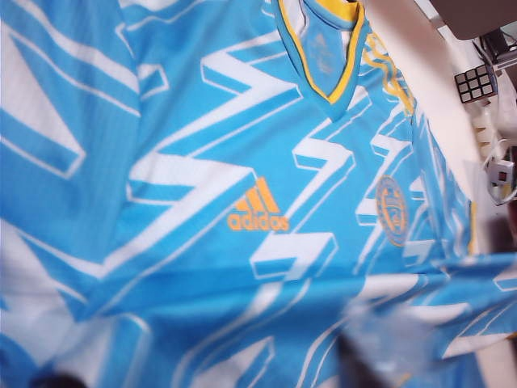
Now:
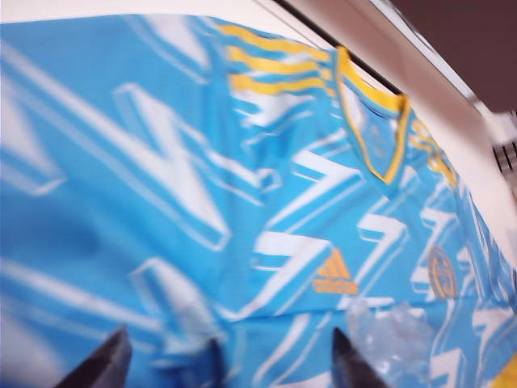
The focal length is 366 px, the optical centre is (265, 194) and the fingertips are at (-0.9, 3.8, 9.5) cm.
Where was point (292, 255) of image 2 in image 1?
[196, 184]
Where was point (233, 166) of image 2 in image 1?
[96, 57]
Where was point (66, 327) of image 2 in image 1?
out of view
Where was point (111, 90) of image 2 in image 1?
out of view
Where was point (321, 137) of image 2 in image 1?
[246, 37]
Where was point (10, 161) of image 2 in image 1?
out of view
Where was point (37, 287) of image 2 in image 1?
out of view
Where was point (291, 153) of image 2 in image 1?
[195, 50]
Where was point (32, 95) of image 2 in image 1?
out of view
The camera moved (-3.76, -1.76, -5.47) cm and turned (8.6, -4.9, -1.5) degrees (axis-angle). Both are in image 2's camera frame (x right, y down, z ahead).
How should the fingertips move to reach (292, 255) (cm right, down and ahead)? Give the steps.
Match in image 1: (196, 184)
Lens distortion: small
With the camera's turn undone = (196, 184) rotated by (-8.6, 4.9, 1.5) degrees = (227, 238)
Parallax in x = 227 − 292 = -65 px
Pixels from centre = 227 − 265 = -38 px
Depth = (focal length × move right − pixels from centre × move ahead) ÷ parallax = (366 × (-3.76) − (-38) × (-5.47)) ÷ (-65) = (-1376.16 − 207.86) ÷ (-65) = -1584.02 ÷ (-65) = 24.4 cm
Right of the camera = (x − centre x) × depth ÷ focal length = (292 − 265) × 24.4 ÷ 366 = 1.8 cm
Down from the camera = (y − centre y) × depth ÷ focal length = (255 − 194) × 24.4 ÷ 366 = 4.1 cm
From the fingertips = (right, down, depth) − fingertips = (1.8, 4.1, 24.4) − (-0.9, 3.8, 9.5) = (2.7, 0.3, 14.9) cm
Is that point where the fingertips would close? no
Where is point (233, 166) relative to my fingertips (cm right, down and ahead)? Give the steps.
Match in image 1: (96, 57)
Lens distortion: small
With the camera's turn undone = (96, 57) rotated by (-8.6, 4.9, 1.5) degrees = (142, 117)
Parallax in x = 142 − 233 = -91 px
Pixels from centre = 142 − 265 = -123 px
Depth = (focal length × move right − pixels from centre × move ahead) ÷ parallax = (366 × (-3.76) − (-123) × (-5.47)) ÷ (-91) = (-1376.16 − 672.81) ÷ (-91) = -2048.97 ÷ (-91) = 22.5 cm
Right of the camera = (x − centre x) × depth ÷ focal length = (233 − 265) × 22.5 ÷ 366 = -2.0 cm
Down from the camera = (y − centre y) × depth ÷ focal length = (166 − 194) × 22.5 ÷ 366 = -1.7 cm
From the fingertips = (right, down, depth) − fingertips = (-2.0, -1.7, 22.5) − (-0.9, 3.8, 9.5) = (-1.1, -5.5, 13.0) cm
Is that point where the fingertips would close? no
